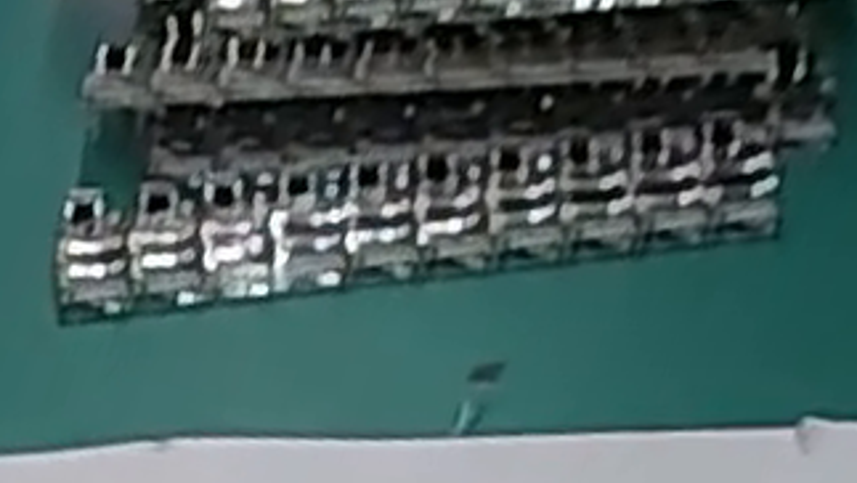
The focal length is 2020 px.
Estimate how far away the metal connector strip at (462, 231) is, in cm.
31.0
